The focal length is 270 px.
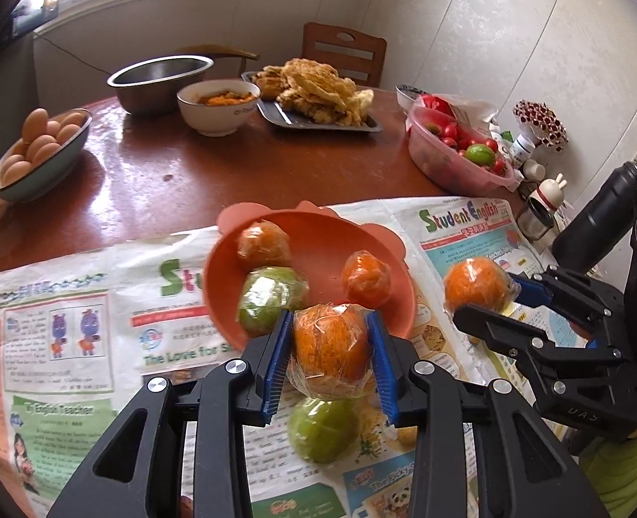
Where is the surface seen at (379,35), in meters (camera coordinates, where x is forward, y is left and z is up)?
(0.916, -0.281, 1.079)

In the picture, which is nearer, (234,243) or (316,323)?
(316,323)

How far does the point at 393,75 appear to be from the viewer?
0.970m

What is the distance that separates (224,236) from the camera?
189mm

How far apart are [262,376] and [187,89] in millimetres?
377

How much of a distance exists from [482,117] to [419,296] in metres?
0.414

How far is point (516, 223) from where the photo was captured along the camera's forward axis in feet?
1.233

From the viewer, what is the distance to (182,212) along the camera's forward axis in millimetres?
228

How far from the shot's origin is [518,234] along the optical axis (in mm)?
358

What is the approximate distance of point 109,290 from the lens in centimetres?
16.1

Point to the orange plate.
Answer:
[385,255]

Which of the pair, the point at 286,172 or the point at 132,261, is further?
the point at 286,172

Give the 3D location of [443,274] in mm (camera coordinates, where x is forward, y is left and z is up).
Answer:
(258, -132, -17)

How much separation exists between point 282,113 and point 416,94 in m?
0.394

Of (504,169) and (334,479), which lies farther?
(504,169)

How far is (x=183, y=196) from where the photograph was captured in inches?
9.46

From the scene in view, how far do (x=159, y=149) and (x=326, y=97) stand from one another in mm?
256

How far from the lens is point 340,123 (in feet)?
1.277
